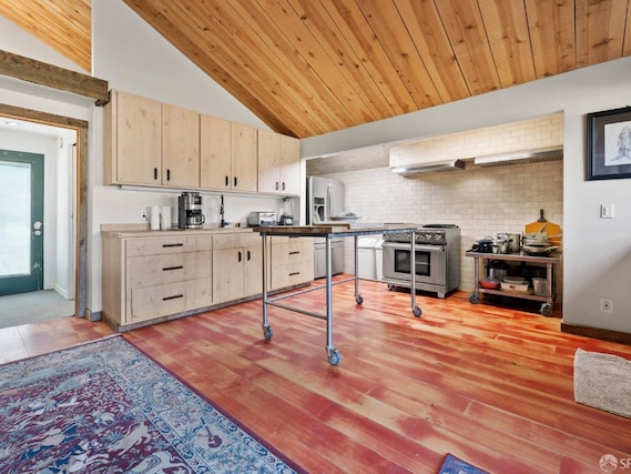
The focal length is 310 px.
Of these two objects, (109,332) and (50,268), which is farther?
(50,268)

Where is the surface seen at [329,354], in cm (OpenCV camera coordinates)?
(11, 87, 234)

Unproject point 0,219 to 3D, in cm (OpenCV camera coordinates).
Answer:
(-477, -27, 483)

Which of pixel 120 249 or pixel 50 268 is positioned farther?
pixel 50 268

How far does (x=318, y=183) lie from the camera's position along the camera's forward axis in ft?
19.4

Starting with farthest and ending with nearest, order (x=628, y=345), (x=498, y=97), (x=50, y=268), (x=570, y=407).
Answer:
(x=50, y=268)
(x=498, y=97)
(x=628, y=345)
(x=570, y=407)

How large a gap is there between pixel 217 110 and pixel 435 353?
414cm

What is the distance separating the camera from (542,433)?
1548 millimetres

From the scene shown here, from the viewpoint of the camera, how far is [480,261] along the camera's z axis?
15.2 ft

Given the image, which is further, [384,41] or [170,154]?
[170,154]

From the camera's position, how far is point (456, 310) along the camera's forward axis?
3798 mm

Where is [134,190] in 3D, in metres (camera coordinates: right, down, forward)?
(-2.10, -0.54, 3.69)

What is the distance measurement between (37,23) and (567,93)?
6306 millimetres

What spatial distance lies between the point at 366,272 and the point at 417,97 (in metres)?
3.14

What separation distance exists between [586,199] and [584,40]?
134 centimetres

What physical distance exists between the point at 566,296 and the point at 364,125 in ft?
10.2

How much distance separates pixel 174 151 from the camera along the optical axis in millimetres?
3684

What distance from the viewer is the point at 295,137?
5.24m

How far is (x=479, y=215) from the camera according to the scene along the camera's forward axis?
15.8ft

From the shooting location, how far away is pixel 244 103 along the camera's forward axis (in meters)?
4.75

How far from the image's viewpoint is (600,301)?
9.30ft

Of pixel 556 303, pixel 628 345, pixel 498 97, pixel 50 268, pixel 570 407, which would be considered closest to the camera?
pixel 570 407

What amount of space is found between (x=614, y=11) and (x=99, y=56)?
188 inches
